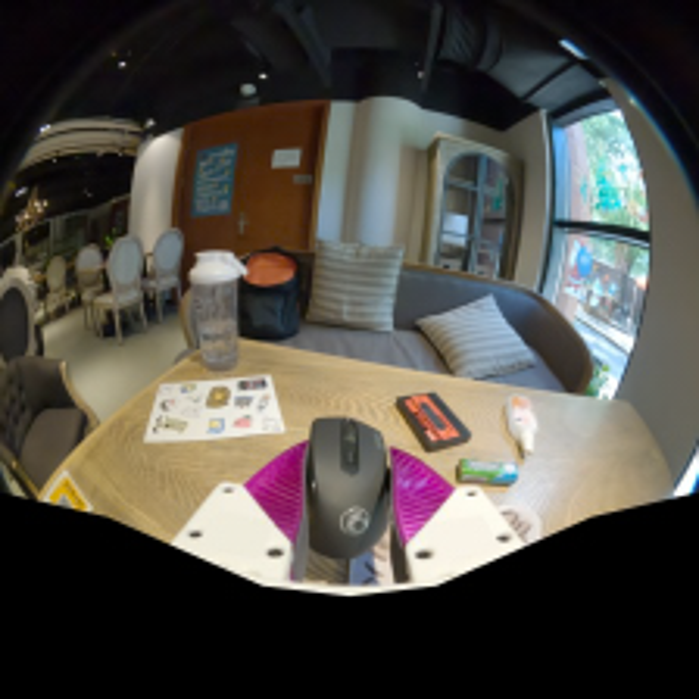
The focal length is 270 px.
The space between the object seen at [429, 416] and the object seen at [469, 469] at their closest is 1.5 inches.
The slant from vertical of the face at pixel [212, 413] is 90 degrees.
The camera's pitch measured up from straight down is 65 degrees.
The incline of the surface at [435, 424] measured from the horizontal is 1 degree.
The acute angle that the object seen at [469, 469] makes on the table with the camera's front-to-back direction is 77 degrees.
